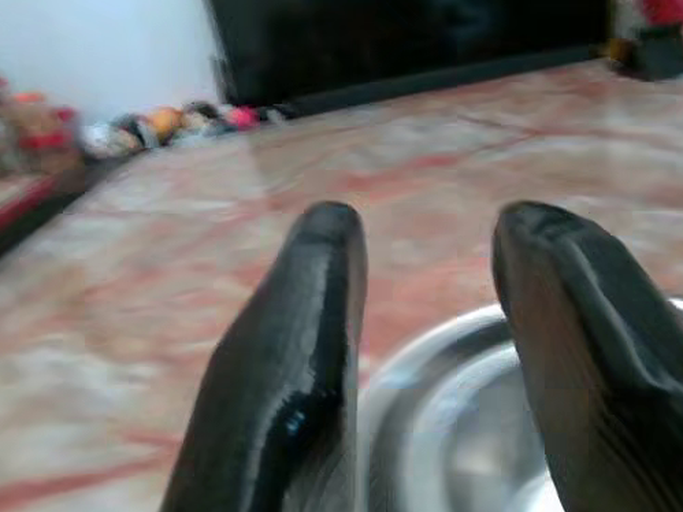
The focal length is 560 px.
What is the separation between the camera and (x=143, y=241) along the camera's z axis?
491 mm

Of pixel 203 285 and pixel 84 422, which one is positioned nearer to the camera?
pixel 84 422

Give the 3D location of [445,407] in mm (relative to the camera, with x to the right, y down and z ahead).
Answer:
(32, 47, 170)

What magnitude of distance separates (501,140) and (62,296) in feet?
1.377

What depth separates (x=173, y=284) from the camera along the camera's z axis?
1.291 ft

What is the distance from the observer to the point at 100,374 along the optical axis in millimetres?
303

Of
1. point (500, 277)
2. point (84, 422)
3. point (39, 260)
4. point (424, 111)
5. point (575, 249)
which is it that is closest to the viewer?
point (575, 249)

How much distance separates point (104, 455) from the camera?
0.240 metres

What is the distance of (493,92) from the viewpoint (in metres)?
0.795

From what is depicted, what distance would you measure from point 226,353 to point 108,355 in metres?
0.284

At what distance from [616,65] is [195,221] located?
604mm

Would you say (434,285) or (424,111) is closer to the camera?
(434,285)

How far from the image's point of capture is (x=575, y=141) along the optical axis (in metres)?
0.515

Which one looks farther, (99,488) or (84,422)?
(84,422)

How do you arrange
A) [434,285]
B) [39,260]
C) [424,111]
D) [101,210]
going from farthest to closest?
[424,111], [101,210], [39,260], [434,285]

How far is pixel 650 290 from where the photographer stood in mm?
64

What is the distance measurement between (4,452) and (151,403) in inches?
2.60

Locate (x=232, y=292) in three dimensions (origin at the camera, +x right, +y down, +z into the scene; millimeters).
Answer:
(-71, 24, 362)

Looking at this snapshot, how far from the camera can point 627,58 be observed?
0.699m

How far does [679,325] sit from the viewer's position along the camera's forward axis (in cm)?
6.1

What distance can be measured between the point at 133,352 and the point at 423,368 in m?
0.197

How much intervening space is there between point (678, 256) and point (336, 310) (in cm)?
29.4

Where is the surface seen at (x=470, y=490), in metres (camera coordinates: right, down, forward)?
(0.035, 0.065, 0.150)
